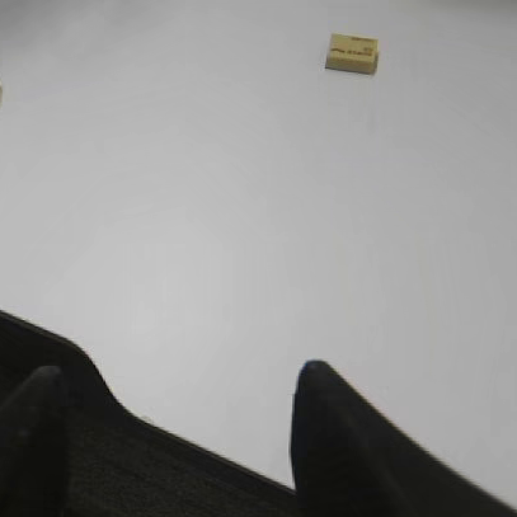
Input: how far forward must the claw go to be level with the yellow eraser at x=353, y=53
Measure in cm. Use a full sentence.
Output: Looking down the gripper's axis, the fingertips are behind the yellow eraser at x=353, y=53 by 34.0 centimetres.
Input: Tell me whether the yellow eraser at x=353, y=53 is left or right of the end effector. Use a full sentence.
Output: To grasp the yellow eraser at x=353, y=53, the jaws have to slide right.
